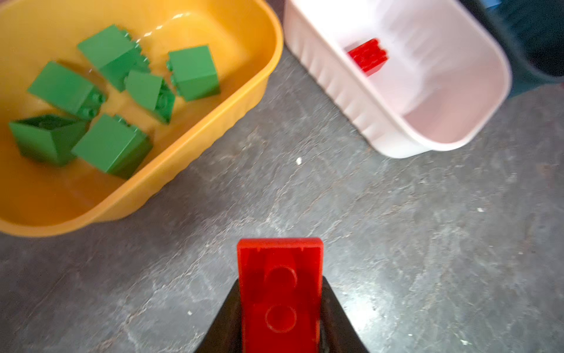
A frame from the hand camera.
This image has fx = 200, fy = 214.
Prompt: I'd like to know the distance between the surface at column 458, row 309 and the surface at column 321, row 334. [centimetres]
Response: Approximately 25.0 centimetres.

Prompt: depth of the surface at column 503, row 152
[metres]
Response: Close to 0.271 metres.

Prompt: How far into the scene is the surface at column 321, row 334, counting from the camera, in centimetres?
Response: Looks like 6.3 centimetres.

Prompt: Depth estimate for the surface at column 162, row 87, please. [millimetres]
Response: The camera is 187 millimetres from the surface at column 162, row 87.

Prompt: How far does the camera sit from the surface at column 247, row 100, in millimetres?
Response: The surface at column 247, row 100 sits about 182 millimetres away.

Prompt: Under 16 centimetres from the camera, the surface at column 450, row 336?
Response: No.

